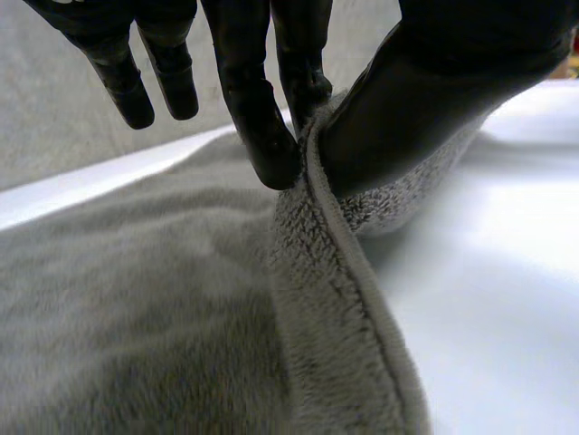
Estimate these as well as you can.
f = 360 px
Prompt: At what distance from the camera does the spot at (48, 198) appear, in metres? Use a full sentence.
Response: The distance between the lens and the spot at (48, 198) is 0.491 m.

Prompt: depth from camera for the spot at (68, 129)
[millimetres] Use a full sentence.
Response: The camera sees the spot at (68, 129) at a depth of 588 mm.

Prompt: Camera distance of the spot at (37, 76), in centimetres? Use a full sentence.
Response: The spot at (37, 76) appears at a camera distance of 54.7 cm.

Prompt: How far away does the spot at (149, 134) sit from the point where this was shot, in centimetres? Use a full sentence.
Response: Looking through the camera, the spot at (149, 134) is about 67.0 cm away.

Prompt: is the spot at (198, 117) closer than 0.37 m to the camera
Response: No

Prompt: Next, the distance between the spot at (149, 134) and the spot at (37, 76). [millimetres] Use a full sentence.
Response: The actual distance between the spot at (149, 134) and the spot at (37, 76) is close to 187 mm.

